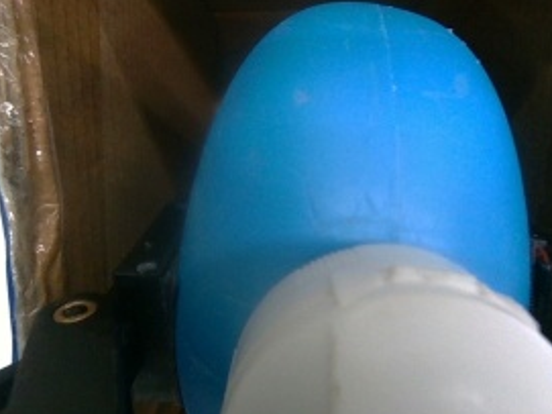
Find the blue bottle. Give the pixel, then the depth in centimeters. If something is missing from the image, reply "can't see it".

(357, 143), 7.0 centimetres

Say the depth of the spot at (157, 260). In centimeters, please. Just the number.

8.0

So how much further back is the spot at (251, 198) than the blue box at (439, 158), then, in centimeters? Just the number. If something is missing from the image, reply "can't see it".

can't see it

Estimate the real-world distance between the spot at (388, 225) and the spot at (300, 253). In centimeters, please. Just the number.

1.5

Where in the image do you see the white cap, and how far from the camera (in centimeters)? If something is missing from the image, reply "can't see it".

(398, 357), 4.9 centimetres

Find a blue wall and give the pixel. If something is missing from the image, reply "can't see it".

can't see it

